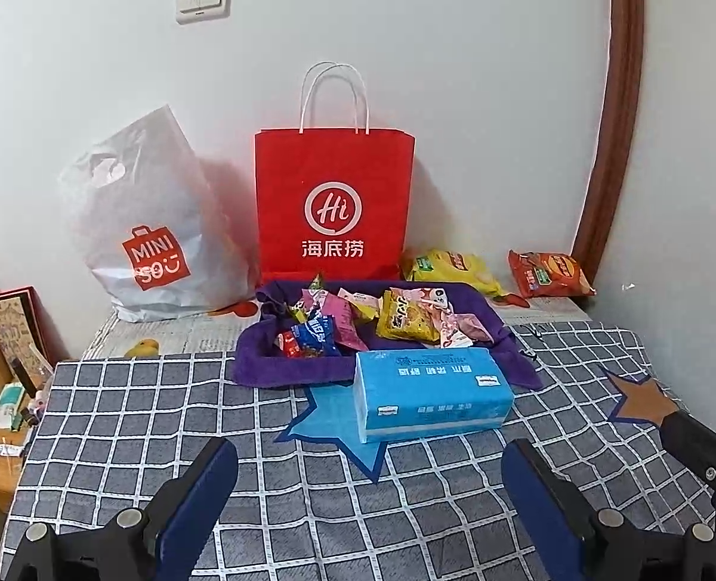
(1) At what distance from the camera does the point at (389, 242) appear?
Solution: Close to 57.4 cm.
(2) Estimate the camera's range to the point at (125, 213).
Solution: Looks like 43.0 cm.
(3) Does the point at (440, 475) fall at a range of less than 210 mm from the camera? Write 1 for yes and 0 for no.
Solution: 0
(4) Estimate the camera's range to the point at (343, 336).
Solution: That's 44.9 cm.
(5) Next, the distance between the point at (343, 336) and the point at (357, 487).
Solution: Roughly 19.4 cm.
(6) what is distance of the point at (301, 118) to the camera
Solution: Roughly 55.6 cm.
